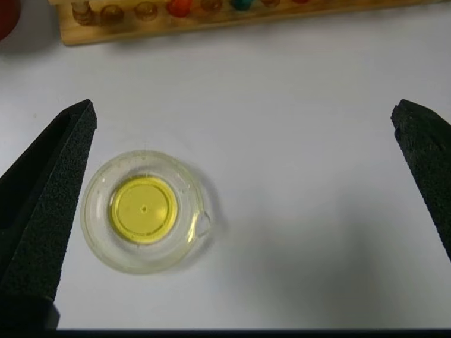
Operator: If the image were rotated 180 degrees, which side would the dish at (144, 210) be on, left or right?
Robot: Right
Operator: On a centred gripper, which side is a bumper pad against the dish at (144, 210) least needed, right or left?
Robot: Right
